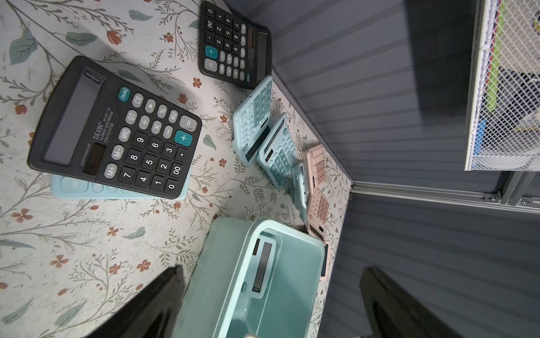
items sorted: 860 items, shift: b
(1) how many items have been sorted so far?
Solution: 860 items
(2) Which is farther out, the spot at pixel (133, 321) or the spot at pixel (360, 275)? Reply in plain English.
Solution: Of the pair the spot at pixel (133, 321) and the spot at pixel (360, 275), the one farther out is the spot at pixel (360, 275).
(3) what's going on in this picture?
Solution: a few calculators in black, light blue and pink are spread over a floral-patterned surface, with a light teal bin among them and grey panels beside it.
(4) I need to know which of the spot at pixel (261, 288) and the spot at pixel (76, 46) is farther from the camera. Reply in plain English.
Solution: When the spot at pixel (261, 288) and the spot at pixel (76, 46) are compared by camera distance, the farther is the spot at pixel (261, 288).
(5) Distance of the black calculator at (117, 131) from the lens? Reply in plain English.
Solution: The z-distance from the camera to the black calculator at (117, 131) is 22.4 cm.
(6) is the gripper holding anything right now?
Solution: no, its dark fingers look open and don't seem to be gripping anything.
